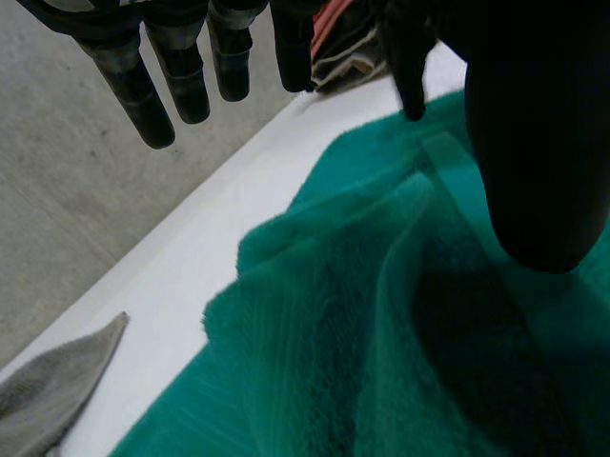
distance from camera to the spot at pixel (166, 258)? Round it. Answer in a sentence.
The range from the camera to the spot at pixel (166, 258) is 18 in.
distance from camera to the spot at pixel (225, 140)? Round it. Answer in a sentence.
The range from the camera to the spot at pixel (225, 140) is 29 in.
distance from camera to the spot at pixel (275, 108)? Round it. Answer in a sentence.
The range from the camera to the spot at pixel (275, 108) is 32 in.
